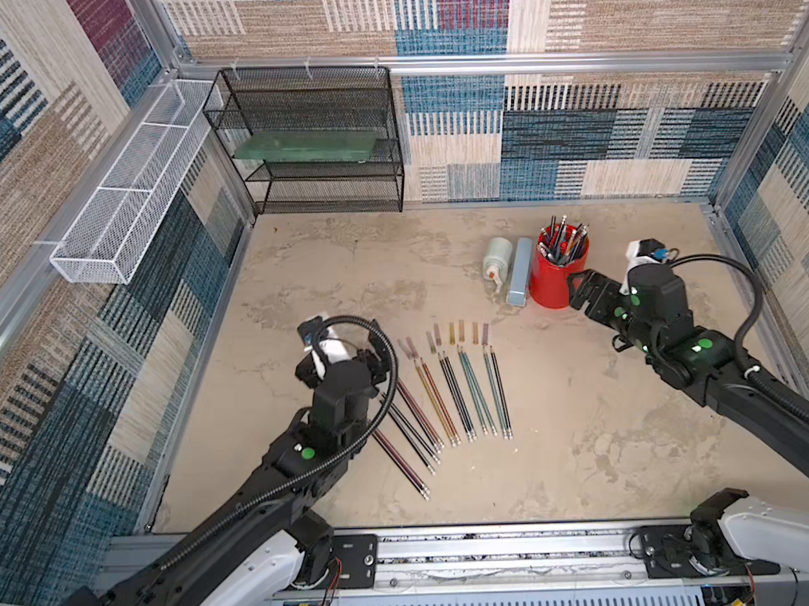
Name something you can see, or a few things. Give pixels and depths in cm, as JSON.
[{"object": "dark navy striped pencil", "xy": [471, 436], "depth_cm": 87.0}, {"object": "yellow striped pencil", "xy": [453, 440], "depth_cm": 86.2}, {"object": "white wire mesh basket", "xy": [105, 244], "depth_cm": 71.3}]
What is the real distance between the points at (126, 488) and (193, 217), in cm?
51.2
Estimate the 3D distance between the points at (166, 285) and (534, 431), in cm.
73.7
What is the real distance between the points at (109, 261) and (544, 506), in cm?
73.3
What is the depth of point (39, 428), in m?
0.656
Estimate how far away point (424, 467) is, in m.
0.835
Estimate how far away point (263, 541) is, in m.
0.526
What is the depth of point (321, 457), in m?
0.591
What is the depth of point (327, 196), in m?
1.250
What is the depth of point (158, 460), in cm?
90.0
